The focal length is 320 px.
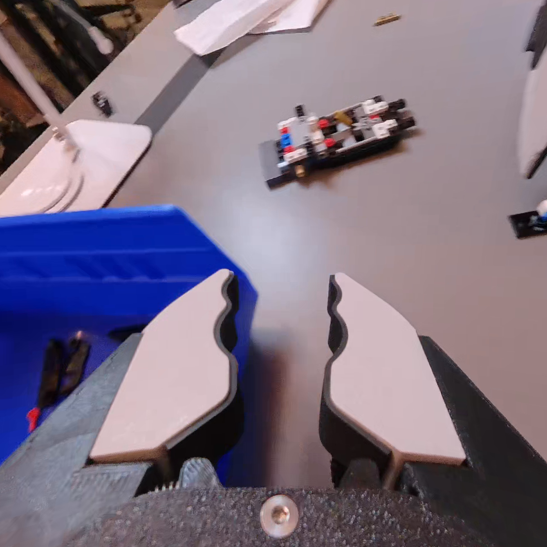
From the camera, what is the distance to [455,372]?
0.252 ft

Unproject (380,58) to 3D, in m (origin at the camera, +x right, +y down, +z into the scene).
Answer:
(0.105, -0.204, 0.319)

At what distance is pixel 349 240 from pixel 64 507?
0.689 ft

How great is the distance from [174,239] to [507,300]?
0.188m

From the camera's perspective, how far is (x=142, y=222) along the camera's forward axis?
15.3cm

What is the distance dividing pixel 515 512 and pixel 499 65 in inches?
13.33

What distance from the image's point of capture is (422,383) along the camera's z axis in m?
0.074

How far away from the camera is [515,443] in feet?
0.195

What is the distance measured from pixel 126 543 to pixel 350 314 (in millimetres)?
76

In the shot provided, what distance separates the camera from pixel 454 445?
59 millimetres

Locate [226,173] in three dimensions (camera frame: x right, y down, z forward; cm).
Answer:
(-4.3, -9.0, 30.6)

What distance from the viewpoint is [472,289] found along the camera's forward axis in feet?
0.611

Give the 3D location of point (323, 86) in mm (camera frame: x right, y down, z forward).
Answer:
(51, -181, 325)

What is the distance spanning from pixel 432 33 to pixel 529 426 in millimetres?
347

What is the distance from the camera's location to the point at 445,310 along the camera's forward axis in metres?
0.185

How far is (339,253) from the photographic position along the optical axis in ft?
0.745

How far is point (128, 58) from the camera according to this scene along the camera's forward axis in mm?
489
